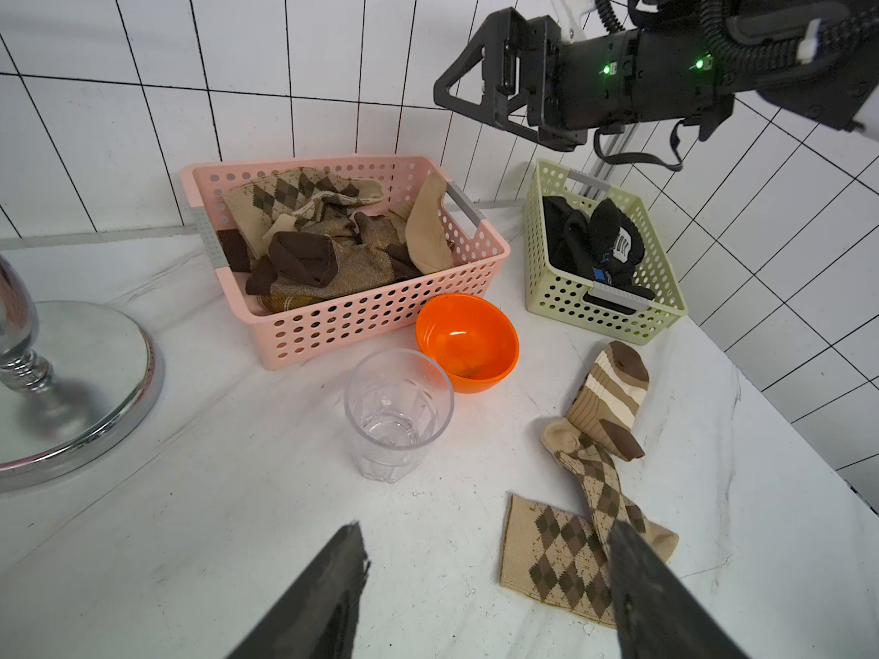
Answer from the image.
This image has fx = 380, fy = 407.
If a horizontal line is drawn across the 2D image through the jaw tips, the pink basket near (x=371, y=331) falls above it.
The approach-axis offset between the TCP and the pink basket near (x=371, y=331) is 0.297 m.
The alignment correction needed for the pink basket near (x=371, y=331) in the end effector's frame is 0.108 m to the left and 0.101 m down.
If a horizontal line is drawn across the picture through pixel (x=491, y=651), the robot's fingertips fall above it.
